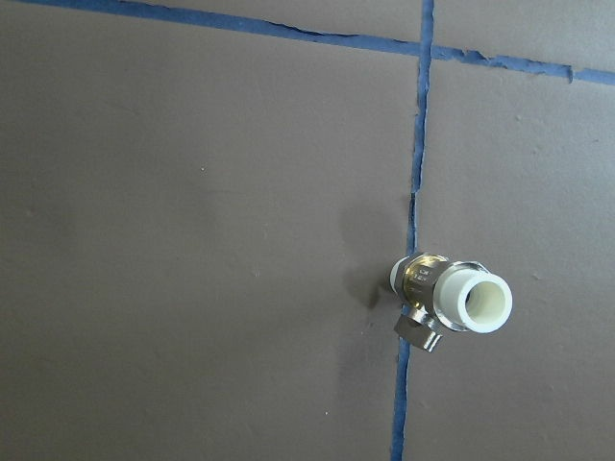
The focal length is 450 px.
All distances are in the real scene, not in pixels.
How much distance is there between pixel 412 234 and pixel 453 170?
0.058 metres

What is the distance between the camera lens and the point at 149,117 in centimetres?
29.6

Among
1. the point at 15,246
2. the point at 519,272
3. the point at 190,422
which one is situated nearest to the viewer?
the point at 15,246

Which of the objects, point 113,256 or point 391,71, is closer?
point 113,256

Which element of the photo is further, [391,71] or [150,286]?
[391,71]

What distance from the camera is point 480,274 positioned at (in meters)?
0.244

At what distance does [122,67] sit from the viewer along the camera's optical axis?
0.956ft

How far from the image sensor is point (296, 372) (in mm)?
322

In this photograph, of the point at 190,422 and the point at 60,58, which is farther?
the point at 190,422

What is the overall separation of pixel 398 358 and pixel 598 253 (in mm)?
192

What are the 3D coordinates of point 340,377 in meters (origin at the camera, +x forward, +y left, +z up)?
(0.329, -0.024, -0.107)

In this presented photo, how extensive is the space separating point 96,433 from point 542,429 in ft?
1.117

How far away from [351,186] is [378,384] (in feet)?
0.489

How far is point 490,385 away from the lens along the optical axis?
0.354 m

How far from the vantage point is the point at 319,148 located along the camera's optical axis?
31.9 centimetres

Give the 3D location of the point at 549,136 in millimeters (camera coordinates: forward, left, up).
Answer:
(355, -192, 77)

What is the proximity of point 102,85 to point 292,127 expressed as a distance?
0.416ft

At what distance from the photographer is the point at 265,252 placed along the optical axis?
0.315 meters

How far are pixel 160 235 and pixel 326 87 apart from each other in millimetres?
155

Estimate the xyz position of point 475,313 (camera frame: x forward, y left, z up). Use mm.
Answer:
(252, -94, -45)

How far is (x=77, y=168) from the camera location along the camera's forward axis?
0.288 metres

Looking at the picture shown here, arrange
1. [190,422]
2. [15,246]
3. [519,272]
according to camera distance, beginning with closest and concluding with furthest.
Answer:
[15,246] → [190,422] → [519,272]

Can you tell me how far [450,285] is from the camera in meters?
0.250
